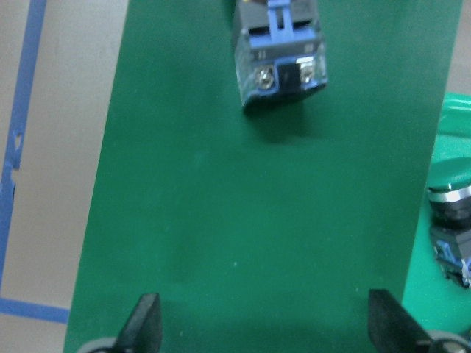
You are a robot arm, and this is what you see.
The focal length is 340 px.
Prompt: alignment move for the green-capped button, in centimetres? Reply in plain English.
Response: Needs 13.2 centimeters to the right and 5.1 centimeters up to point at the green-capped button.

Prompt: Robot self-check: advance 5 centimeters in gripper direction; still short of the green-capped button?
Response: Yes

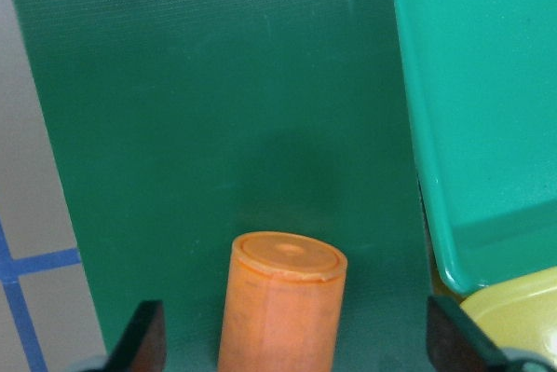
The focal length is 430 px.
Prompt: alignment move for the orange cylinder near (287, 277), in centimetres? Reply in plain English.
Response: Needs 0.2 centimeters to the left and 1.5 centimeters up to point at the orange cylinder near (287, 277).

